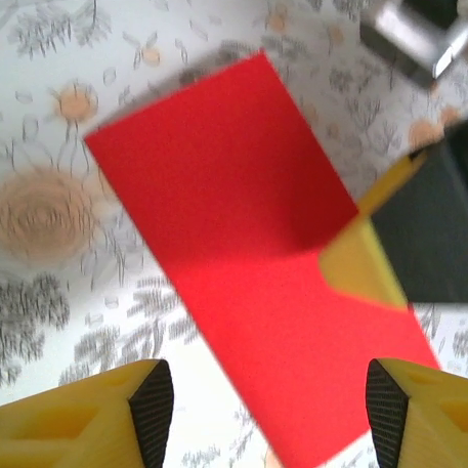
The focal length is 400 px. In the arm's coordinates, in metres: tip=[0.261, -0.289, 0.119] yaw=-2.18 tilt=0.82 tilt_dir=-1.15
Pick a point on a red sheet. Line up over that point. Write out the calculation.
Red sheet: at (238, 220)
Where the gripper would land: (158, 352)
Offset right in the image ≈ 0.034 m
Offset up in the image ≈ 0.063 m
Image right, in the arm's axes = (cos(yaw), sin(yaw)) = (cos(-2.18), sin(-2.18)) = (-0.572, -0.820)
Image up, in the arm's axes = (-sin(yaw), cos(yaw)) = (0.820, -0.572)
Move = offset right × image right + offset up × image up = 0.034 × (-0.572, -0.820) + 0.063 × (0.820, -0.572) = (0.032, -0.064) m
New position = tip + move = (0.261, -0.289) + (0.032, -0.064) = (0.293, -0.353) m
Distance to move = √(0.032² + (-0.064)²) = 0.072 m
Lined up already (within 0.02 m)? 0.072 ≥ 0.02, so no
